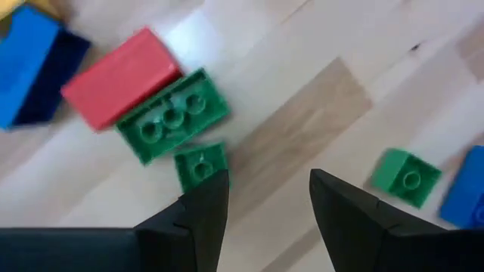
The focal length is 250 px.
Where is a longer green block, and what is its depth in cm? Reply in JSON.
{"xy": [174, 115], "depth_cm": 14.7}
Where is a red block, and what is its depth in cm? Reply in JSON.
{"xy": [122, 78], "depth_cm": 13.4}
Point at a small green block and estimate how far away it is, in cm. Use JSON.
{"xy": [201, 165], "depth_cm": 16.5}
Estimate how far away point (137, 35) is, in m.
0.130
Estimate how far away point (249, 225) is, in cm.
18.8
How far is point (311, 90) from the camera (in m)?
0.172
